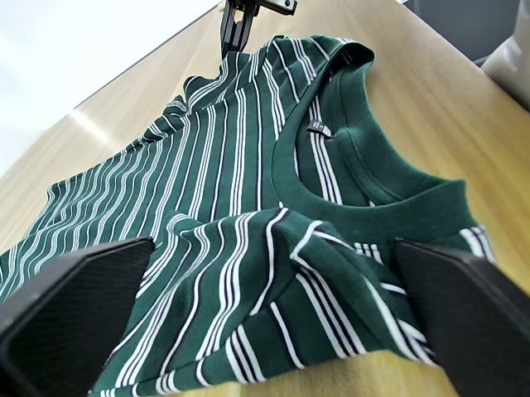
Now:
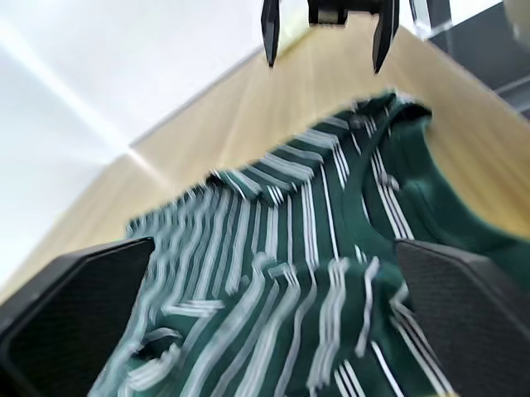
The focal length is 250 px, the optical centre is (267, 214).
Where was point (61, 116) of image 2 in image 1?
out of view
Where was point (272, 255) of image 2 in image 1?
[193, 215]
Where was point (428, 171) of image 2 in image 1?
[362, 118]
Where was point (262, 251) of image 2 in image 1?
[186, 211]
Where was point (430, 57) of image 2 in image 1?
[385, 3]
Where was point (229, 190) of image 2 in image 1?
[162, 146]
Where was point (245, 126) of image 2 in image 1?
hidden
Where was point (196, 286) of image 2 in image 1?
hidden
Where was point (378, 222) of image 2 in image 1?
[307, 175]
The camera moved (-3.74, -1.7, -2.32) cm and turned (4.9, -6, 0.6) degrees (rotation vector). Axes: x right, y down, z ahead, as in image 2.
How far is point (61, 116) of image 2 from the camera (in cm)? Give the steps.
In image 1: out of view, so can't triangulate
Estimated depth ≈ 83.0 cm
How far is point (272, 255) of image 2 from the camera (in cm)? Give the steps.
In image 1: (193, 215)
Lens distortion: small
With the camera's turn undone = (193, 215) rotated by (-4.9, 6, -0.6) degrees = (221, 237)
Shift in x = 221 - 272 = -51 px
Pixels from centre = 221 - 267 = -46 px
Depth = (focal length × move right - pixels from centre × move ahead) / shift = (250 × (-3.74) - (-46) × (-2.32)) / (-51) = (-935 - 106.72) / (-51) = -1041.72 / (-51) = 20.4 cm
